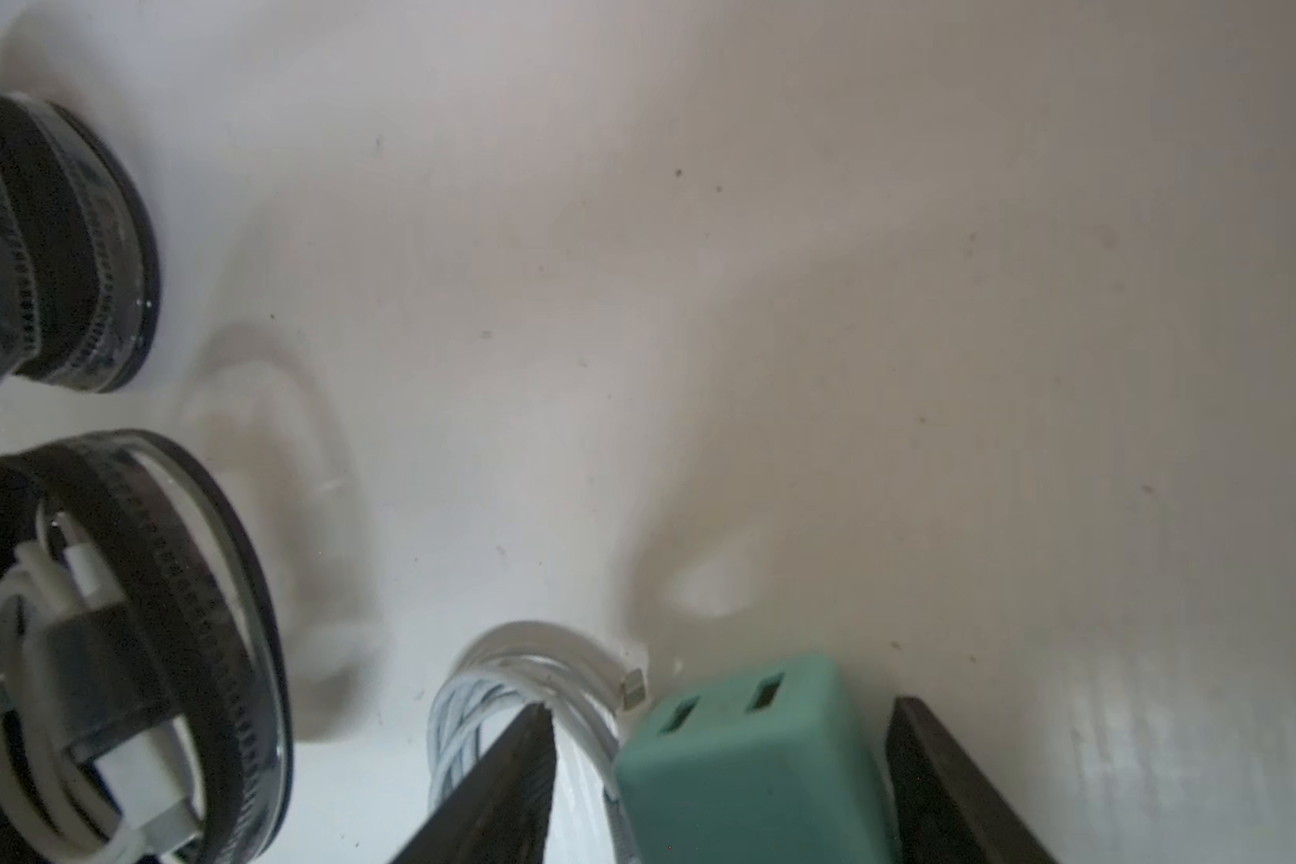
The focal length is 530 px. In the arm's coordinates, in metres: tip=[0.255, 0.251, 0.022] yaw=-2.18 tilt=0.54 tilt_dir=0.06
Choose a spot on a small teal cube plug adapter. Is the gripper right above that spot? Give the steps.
Small teal cube plug adapter: pixel (754, 789)
Going straight down, the gripper lands at: (713, 734)
Offset right in the picture ≈ 0.013 m
Offset up in the picture ≈ 0.004 m
Picture right, in the arm's axes = (cos(yaw), sin(yaw)) = (cos(-2.18), sin(-2.18)) = (-0.572, -0.820)
Picture up, in the arm's axes = (-sin(yaw), cos(yaw)) = (0.820, -0.572)
Move = offset right * picture right + offset up * picture up = 0.013 * (-0.572, -0.820) + 0.004 * (0.820, -0.572) = (-0.004, -0.013) m
New position = tip + move = (0.255, 0.251) + (-0.004, -0.013) = (0.251, 0.238) m
Distance to move = sqrt((-0.004)^2 + (-0.013)^2) = 0.014 m
Lined up (within 0.02 m)? 0.014 < 0.02, so yes
